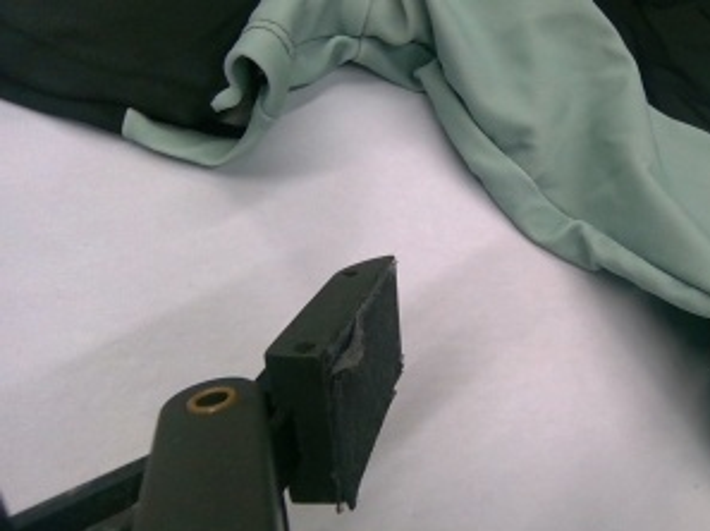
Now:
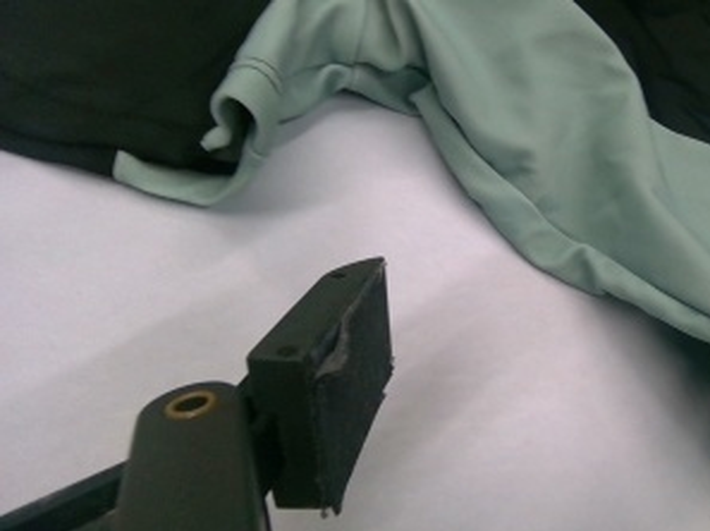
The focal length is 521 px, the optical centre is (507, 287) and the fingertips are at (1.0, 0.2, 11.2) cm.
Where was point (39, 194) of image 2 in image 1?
[47, 148]
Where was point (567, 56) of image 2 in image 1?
[570, 38]
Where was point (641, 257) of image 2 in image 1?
[636, 233]
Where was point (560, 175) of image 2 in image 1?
[559, 153]
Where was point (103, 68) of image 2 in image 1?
[113, 26]
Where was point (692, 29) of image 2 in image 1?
[689, 22]
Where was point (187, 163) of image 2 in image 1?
[196, 124]
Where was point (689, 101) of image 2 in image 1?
[685, 90]
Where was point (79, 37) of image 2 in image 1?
out of view
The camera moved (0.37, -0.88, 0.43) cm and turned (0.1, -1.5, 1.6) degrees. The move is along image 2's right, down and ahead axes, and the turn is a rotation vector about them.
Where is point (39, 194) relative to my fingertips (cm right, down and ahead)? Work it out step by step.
Match in image 1: (47, 148)
Lens distortion: small
Corrected for the turn = (47, 148) rotated by (-0.1, 1.5, -1.6) degrees = (67, 164)
Disparity in y = 164 - 194 = -30 px
Pixels from centre = 164 - 287 = -123 px
Depth = (focal length * move down - pixels from centre * move ahead) / disparity = (521 * (-0.88) - (-123) * 0.43) / (-30) = (-458.48 - (-52.89)) / (-30) = -405.59 / (-30) = 13.5 cm
Right of the camera ≈ -12.3 cm
Down from the camera ≈ -2.4 cm
Offset = (right, down, depth) - fingertips = (-12.3, -2.4, 13.5) - (1.0, 0.2, 11.2) = (-13.3, -2.6, 2.3) cm
Would closing now pinch that exact spot? no
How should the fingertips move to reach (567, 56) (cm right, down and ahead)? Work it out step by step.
Match in image 1: (570, 38)
Lens distortion: small
Corrected for the turn = (570, 38) rotated by (-0.1, 1.5, -1.6) degrees = (577, 36)
Disparity in y = 36 - 56 = -20 px
Pixels from centre = 36 - 287 = -251 px
Depth = (focal length * move down - pixels from centre * move ahead) / disparity = (521 * (-0.88) - (-251) * 0.43) / (-20) = (-458.48 - (-107.93)) / (-20) = -350.55 / (-20) = 17.5 cm
Right of the camera = (x - centre x) * depth / focal length = (567 - 507) * 17.5 / 521 = 2.0 cm
Down from the camera = (y - centre y) * depth / focal length = (56 - 287) * 17.5 / 521 = -7.8 cm
Offset = (right, down, depth) - fingertips = (2.0, -7.8, 17.5) - (1.0, 0.2, 11.2) = (1.0, -8.0, 6.3) cm
Would closing now pinch that exact spot? no
